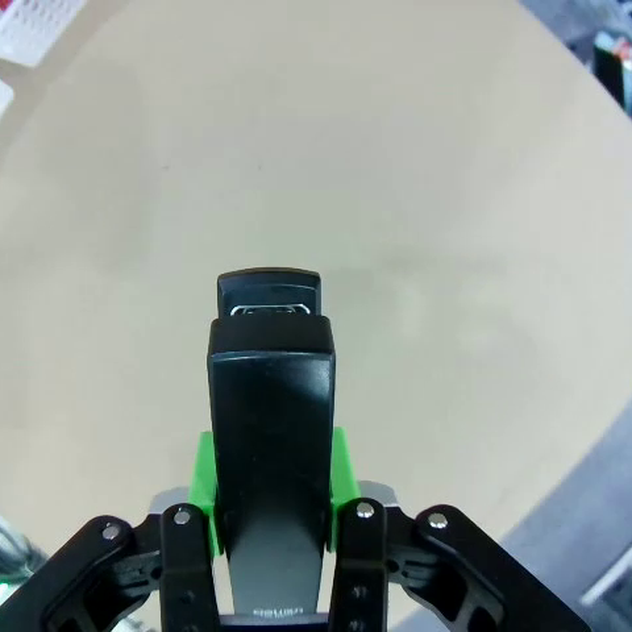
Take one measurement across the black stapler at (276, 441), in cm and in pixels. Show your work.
Actual size ≈ 2.8 cm
Edge pixels: (212, 441), (331, 442)
Size in pixels = √((331 − 212)² + (442 − 441)²) = 119 px
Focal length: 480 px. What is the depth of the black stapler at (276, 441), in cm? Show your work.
Depth = focal length × actual size ÷ size in pixels = 480 × 2.8 ÷ 119 = 11.3 cm
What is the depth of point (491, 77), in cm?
26.3
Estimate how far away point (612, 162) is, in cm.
26.6
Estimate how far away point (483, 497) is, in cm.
32.8
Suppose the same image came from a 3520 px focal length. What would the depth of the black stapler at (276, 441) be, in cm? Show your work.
Depth = focal length × actual size ÷ size in pixels = 3520 × 2.8 ÷ 119 = 82.8 cm
